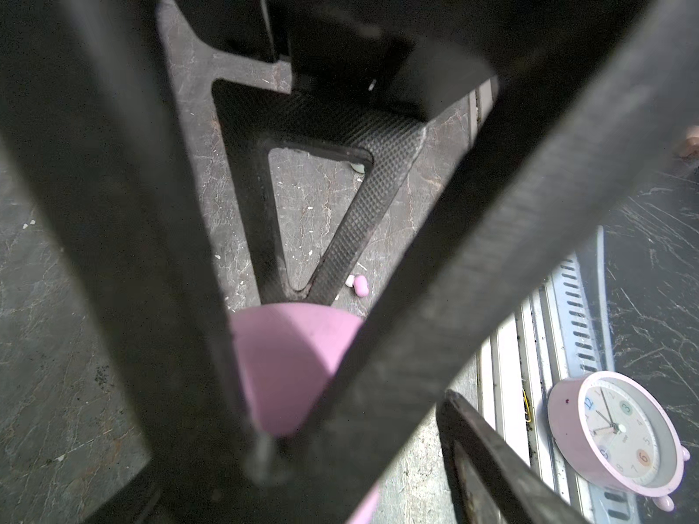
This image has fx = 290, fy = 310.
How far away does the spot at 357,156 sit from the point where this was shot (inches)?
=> 3.7 in
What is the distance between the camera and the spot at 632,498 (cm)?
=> 26.6 cm
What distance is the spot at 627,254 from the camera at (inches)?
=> 15.3 in
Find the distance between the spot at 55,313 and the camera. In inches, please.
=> 10.5 in
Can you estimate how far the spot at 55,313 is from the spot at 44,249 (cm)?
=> 7.4 cm
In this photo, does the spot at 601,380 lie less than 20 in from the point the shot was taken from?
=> yes
